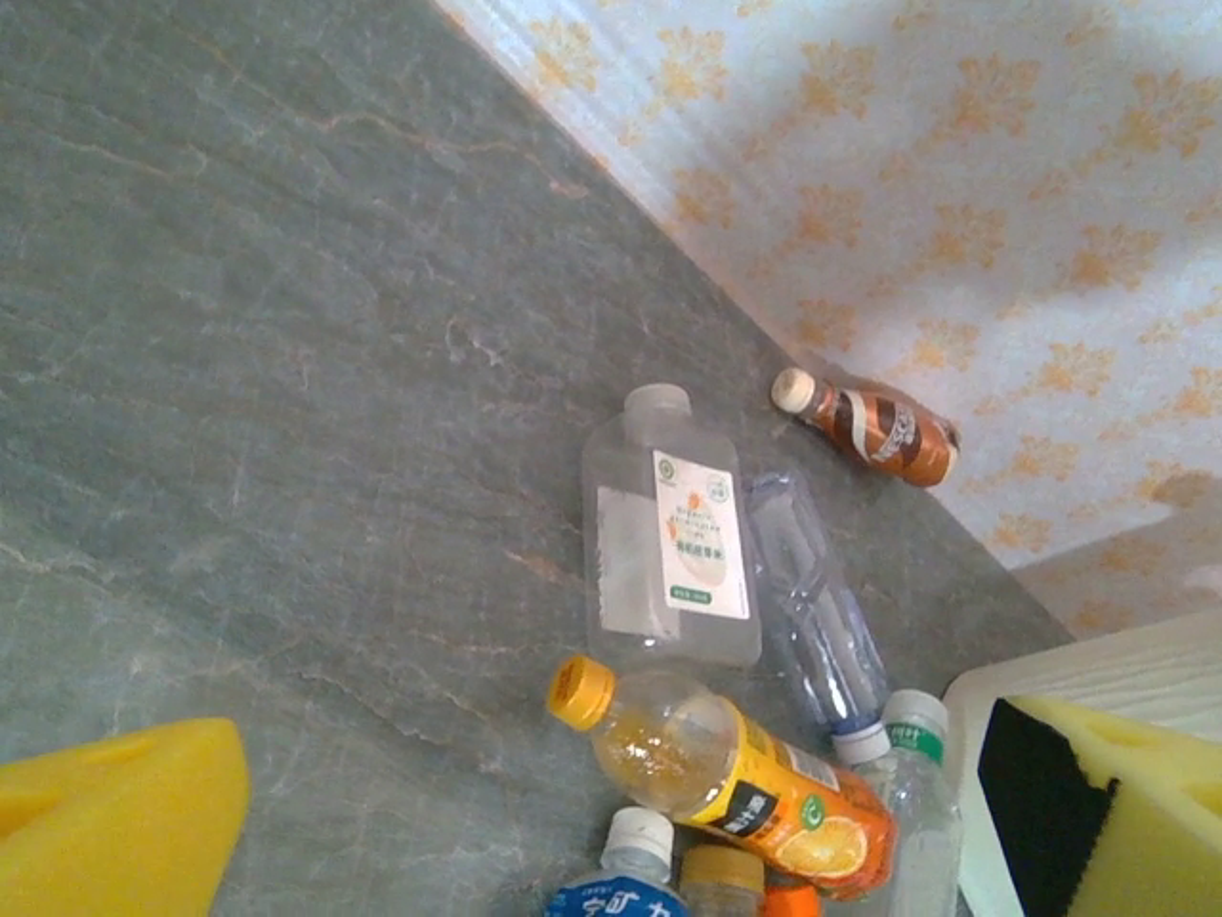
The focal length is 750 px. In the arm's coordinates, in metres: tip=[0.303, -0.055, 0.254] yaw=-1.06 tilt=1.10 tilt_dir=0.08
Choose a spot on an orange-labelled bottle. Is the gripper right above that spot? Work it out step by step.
Orange-labelled bottle: at (736, 765)
Where the gripper would land: (180, 815)
Offset right in the picture ≈ 0.215 m
Offset up in the picture ≈ 0.025 m
Picture right, in the arm's axes = (cos(yaw), sin(yaw)) = (cos(-1.06), sin(-1.06)) = (0.489, -0.872)
Picture up, in the arm's axes = (-sin(yaw), cos(yaw)) = (0.872, 0.489)
Move = offset right · picture right + offset up · picture up = 0.215 · (0.489, -0.872) + 0.025 · (0.872, 0.489) = (0.127, -0.175) m
New position = tip + move = (0.303, -0.055) + (0.127, -0.175) = (0.430, -0.230) m
Length of the move = √(0.127² + (-0.175)²) = 0.216 m
Lined up (within 0.02 m)? 0.216 ≥ 0.02, so no
